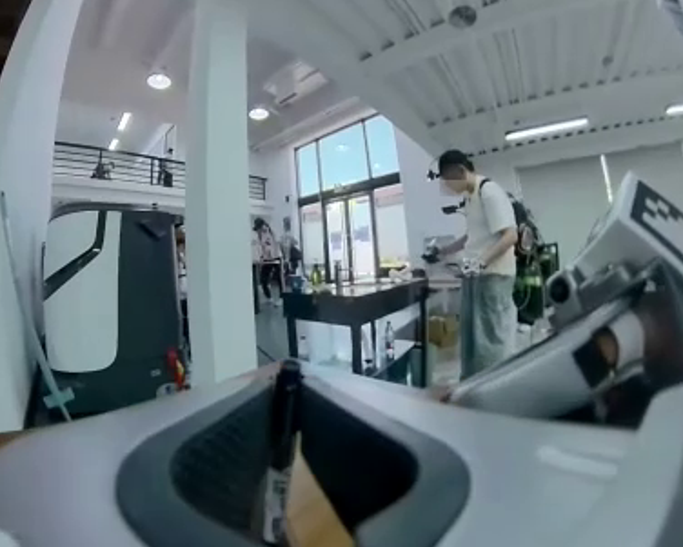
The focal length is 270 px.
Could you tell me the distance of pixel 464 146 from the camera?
4.476 meters

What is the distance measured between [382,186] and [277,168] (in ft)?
11.344

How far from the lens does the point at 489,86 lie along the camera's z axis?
2.585 metres

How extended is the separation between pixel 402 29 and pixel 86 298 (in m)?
2.857

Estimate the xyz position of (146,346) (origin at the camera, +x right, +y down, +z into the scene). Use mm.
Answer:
(-885, 368, 1058)

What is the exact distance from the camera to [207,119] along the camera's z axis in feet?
3.011

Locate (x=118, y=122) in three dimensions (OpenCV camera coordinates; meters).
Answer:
(-5.494, -3.808, 4.800)

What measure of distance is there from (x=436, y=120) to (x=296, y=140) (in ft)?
17.403

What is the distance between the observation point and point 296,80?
207.37 inches

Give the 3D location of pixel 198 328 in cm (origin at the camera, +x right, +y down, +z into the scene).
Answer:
(-56.1, 23.3, 99.7)

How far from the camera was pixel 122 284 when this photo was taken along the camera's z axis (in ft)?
3.266

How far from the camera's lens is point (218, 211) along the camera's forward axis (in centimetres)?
96.6

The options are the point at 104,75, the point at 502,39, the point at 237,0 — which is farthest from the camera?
the point at 104,75

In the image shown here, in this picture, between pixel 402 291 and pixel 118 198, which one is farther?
pixel 118 198

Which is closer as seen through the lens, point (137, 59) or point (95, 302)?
point (95, 302)

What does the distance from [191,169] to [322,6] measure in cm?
163.9

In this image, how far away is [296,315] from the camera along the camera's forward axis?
56.85 inches

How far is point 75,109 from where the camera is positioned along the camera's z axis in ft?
12.349

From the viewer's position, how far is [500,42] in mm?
1931

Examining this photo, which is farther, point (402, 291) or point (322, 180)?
point (322, 180)

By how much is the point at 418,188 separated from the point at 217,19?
18.152ft

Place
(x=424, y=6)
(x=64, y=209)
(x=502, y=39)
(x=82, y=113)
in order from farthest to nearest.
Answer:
(x=82, y=113) > (x=502, y=39) > (x=424, y=6) > (x=64, y=209)

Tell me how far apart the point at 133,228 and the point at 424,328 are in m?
2.035
